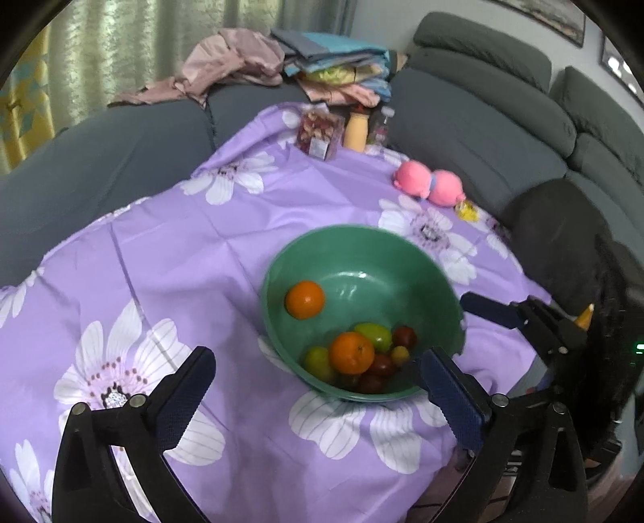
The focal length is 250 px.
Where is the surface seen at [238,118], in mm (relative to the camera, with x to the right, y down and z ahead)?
(-197, -374, 478)

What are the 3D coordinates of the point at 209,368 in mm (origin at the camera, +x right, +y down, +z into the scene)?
(-50, 41, 97)

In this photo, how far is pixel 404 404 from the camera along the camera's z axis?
0.22 meters

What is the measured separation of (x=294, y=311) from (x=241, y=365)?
0.277 feet

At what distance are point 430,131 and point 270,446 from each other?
31.73 inches

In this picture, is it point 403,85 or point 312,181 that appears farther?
point 403,85

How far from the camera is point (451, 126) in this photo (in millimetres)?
567

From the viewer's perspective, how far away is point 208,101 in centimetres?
43.3

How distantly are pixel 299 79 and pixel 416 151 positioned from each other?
40.5 centimetres

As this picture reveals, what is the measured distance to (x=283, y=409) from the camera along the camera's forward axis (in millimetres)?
206

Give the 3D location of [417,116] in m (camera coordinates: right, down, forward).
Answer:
(0.292, -0.485, 0.601)

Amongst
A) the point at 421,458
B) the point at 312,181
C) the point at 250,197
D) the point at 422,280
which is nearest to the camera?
the point at 421,458

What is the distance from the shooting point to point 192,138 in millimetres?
447

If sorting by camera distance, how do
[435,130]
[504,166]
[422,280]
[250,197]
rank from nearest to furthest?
[422,280], [250,197], [504,166], [435,130]

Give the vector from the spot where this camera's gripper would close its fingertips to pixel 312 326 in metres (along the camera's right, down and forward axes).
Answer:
(-0.010, 0.024, 0.155)

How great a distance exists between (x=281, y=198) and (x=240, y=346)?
27.7 cm

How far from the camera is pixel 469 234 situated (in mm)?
509

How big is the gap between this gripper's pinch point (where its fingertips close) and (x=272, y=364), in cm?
11.9

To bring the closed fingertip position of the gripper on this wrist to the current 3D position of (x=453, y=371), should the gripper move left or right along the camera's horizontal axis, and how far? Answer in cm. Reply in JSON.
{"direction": "right", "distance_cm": 5.2}

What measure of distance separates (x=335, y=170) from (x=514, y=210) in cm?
50.6

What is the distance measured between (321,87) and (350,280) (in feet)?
1.93

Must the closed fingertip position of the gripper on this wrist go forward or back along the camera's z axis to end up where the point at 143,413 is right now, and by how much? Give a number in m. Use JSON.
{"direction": "back", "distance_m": 0.076}

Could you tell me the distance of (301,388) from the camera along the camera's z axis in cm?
21.5

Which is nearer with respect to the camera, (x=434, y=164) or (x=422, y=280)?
(x=422, y=280)

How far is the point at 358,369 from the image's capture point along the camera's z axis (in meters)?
0.21

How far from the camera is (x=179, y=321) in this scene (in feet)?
0.78
